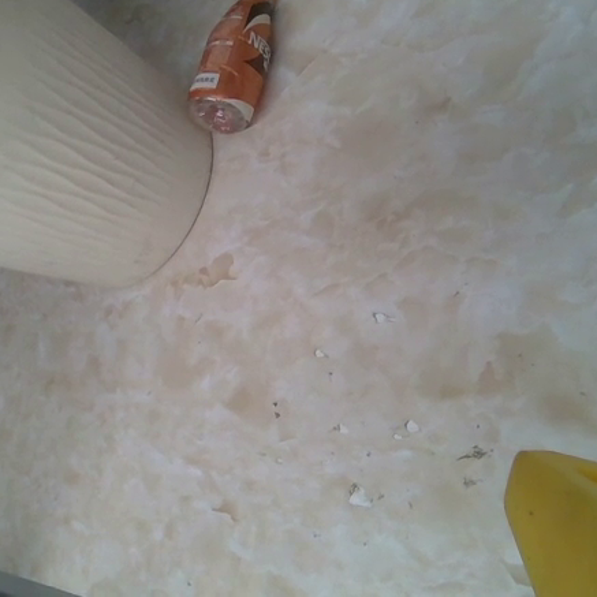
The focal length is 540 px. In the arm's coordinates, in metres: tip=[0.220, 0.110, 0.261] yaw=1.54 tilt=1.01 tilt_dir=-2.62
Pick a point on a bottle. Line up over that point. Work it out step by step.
Bottle: pixel (235, 63)
Going straight down, the gripper lands at: (552, 471)
Error right in the picture ≈ -0.167 m
Error up in the picture ≈ 0.321 m
Picture right, in the arm's axes = (cos(yaw), sin(yaw)) = (cos(1.54), sin(1.54)) = (0.031, 1.000)
Picture up, in the arm's axes = (-sin(yaw), cos(yaw)) = (-1.000, 0.031)
Move = error right × picture right + error up × picture up = -0.167 × (0.031, 1.000) + 0.321 × (-1.000, 0.031) = (-0.326, -0.157) m
Goal = tip + move = (0.220, 0.110) + (-0.326, -0.157) = (-0.106, -0.047) m
Distance to move = √((-0.326)² + (-0.157)²) = 0.362 m
Already lined up (within 0.02 m)? 0.362 ≥ 0.02, so no
